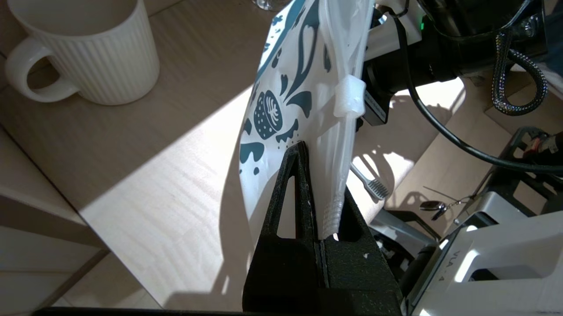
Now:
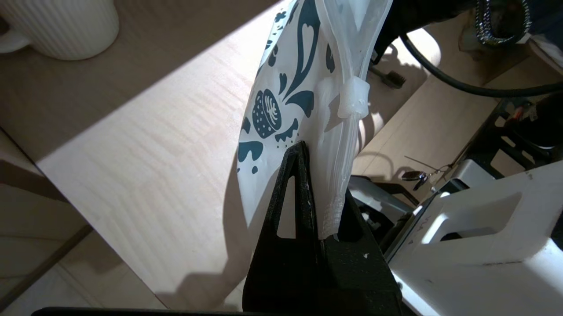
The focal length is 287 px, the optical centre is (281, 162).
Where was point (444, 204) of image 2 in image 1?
[474, 239]
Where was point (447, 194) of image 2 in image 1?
[473, 228]
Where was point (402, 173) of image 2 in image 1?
[412, 199]
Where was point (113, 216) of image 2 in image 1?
[156, 266]
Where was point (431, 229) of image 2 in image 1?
[462, 265]
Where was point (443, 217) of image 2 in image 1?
[474, 253]
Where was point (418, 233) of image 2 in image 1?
[448, 269]
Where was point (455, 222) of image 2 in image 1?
[487, 258]
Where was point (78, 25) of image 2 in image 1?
[127, 73]
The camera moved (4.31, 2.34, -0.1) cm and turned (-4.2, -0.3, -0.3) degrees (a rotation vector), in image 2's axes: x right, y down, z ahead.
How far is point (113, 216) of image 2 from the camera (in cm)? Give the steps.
Match in image 1: (156, 266)
Lens distortion: small
Without the rotation = (156, 266) rotated by (4.2, 0.3, 0.3) degrees = (160, 242)
Shift in x = 160 - 113 = 47 px
Pixels from centre = 160 - 281 = -121 px
Depth = (focal length · move right - pixels from centre · move ahead) / shift = (287 · 4.31 - (-121) · (-0.1)) / 47 = (1236.97 - 12.1) / 47 = 1224.87 / 47 = 26.1 cm
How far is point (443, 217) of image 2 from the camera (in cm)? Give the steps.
Match in image 1: (474, 253)
Lens distortion: small
Without the rotation = (474, 253) rotated by (4.2, 0.3, 0.3) degrees = (472, 232)
Shift in x = 472 - 443 = 29 px
Pixels from centre = 472 - 281 = 191 px
Depth = (focal length · move right - pixels from centre · move ahead) / shift = (287 · 4.31 - 191 · (-0.1)) / 29 = (1236.97 - (-19.1)) / 29 = 1256.07 / 29 = 43.3 cm
